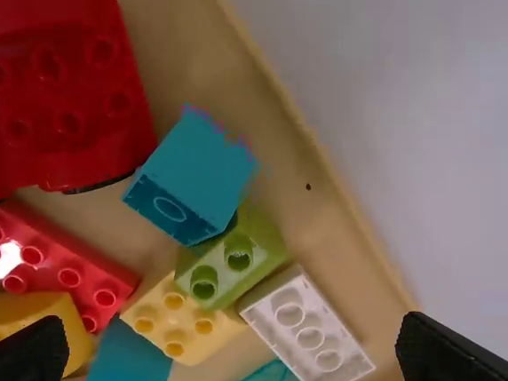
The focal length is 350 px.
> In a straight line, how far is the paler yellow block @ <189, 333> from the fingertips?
~50 mm
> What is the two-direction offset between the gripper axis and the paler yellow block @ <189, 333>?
left: 17 mm, down: 34 mm
